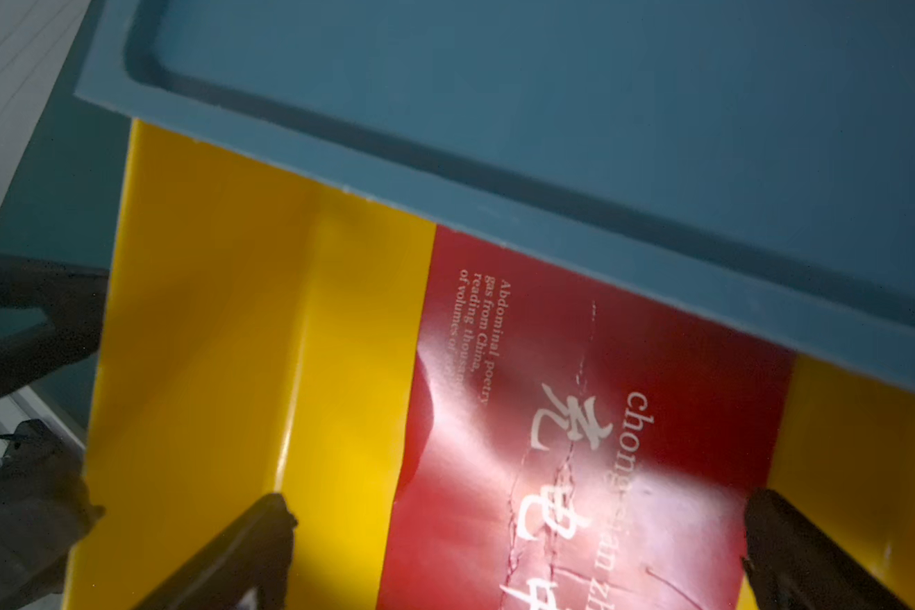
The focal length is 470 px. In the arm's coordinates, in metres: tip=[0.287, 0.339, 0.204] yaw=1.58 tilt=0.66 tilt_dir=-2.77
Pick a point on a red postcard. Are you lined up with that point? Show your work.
Red postcard: pixel (591, 461)
Going straight down, the gripper lands at: (549, 467)
Error right in the image ≈ 0.012 m
Error up in the image ≈ 0.002 m
Image right, in the arm's axes = (cos(yaw), sin(yaw)) = (cos(1.58), sin(1.58)) = (-0.009, 1.000)
Image up, in the arm's axes = (-sin(yaw), cos(yaw)) = (-1.000, -0.009)
Move = error right × image right + error up × image up = 0.012 × (-0.009, 1.000) + 0.002 × (-1.000, -0.009) = (-0.002, 0.012) m
Target = tip + move = (0.287, 0.339) + (-0.002, 0.012) = (0.285, 0.351) m
Distance to move = √((-0.002)² + 0.012²) = 0.012 m
Lined up (within 0.02 m)? 0.012 < 0.02, so yes
